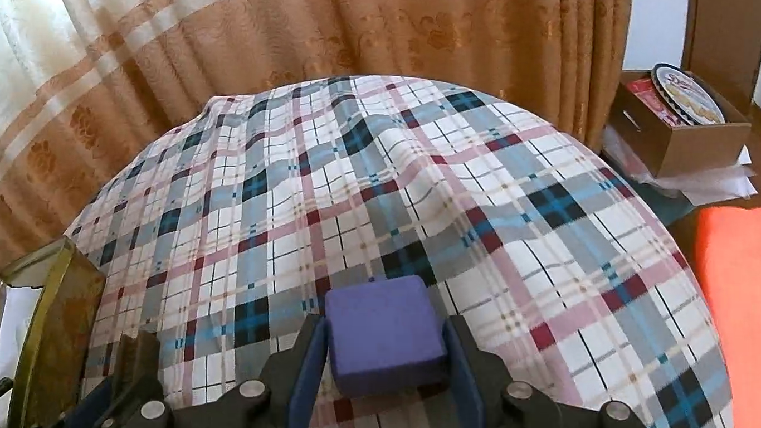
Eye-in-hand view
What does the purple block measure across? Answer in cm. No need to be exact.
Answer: Approx. 4 centimeters
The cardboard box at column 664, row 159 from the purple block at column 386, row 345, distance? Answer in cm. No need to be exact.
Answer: Approx. 76 centimeters
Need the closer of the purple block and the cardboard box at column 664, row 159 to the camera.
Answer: The purple block
